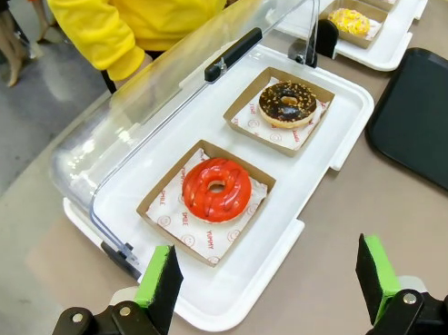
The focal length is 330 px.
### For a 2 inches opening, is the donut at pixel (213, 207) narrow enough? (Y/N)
N

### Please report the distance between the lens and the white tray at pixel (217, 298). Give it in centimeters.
37 centimeters

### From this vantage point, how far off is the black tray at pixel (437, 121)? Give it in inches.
21 inches

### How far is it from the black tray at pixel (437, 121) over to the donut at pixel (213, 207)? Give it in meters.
0.44 meters

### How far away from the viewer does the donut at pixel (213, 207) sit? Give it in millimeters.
405 millimeters

